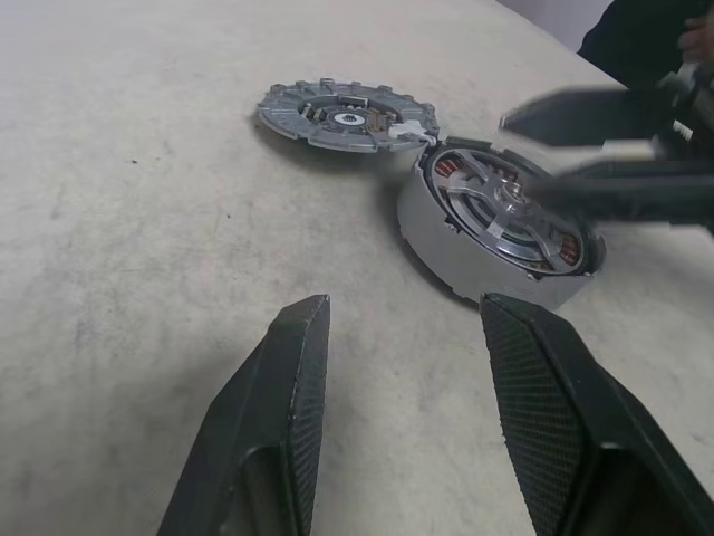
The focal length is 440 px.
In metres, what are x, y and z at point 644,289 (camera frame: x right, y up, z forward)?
(0.142, -0.010, 0.218)

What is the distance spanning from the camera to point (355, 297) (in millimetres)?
160

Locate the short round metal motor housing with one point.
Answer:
(499, 236)

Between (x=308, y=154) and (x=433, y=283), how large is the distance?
88mm

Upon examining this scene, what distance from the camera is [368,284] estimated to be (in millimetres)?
166

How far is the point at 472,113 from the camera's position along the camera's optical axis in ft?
0.98

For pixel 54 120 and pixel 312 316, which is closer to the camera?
pixel 312 316

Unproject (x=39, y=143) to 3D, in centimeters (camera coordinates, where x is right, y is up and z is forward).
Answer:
(-11.9, 4.7, 16.3)

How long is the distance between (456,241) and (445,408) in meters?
0.06

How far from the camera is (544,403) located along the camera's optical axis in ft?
0.23

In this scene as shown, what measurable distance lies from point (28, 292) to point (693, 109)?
24.2cm

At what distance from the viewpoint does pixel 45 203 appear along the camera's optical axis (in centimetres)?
14.5

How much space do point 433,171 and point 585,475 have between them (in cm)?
14.2

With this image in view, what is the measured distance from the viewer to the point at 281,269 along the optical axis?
15.7 centimetres

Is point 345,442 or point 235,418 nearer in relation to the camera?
point 235,418

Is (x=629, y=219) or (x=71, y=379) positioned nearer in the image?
(x=71, y=379)

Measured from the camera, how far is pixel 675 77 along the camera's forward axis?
0.18 meters

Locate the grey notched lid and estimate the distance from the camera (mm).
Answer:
(344, 114), 223 mm

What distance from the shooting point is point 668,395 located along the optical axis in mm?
170
